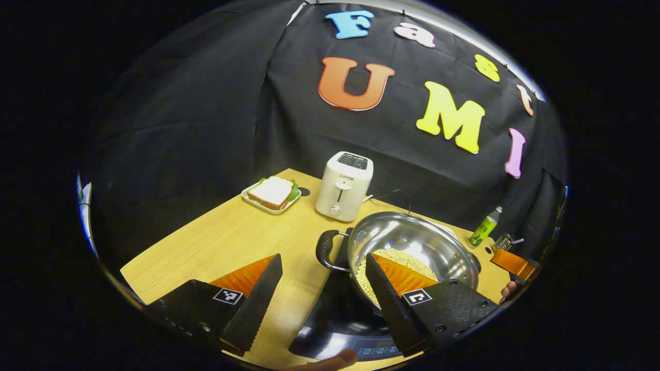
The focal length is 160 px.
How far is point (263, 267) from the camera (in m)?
0.11
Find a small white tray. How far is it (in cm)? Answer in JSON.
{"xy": [255, 202], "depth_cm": 37.2}
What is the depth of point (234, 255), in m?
0.23
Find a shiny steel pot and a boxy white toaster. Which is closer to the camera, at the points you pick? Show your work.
Shiny steel pot: pixel (397, 231), depth ≈ 32.3 cm
Boxy white toaster: pixel (349, 168), depth ≈ 38.0 cm
Compare the depths: 32.3 < 38.0
Answer: shiny steel pot
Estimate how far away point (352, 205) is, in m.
0.40
